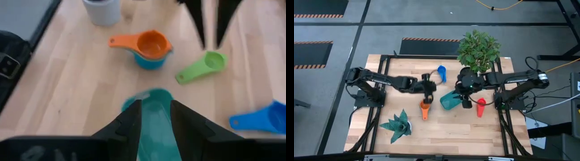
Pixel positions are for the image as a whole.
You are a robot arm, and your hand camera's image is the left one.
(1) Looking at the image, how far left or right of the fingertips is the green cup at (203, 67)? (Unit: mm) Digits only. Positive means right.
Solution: +133
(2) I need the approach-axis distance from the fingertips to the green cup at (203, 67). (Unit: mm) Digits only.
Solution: 240
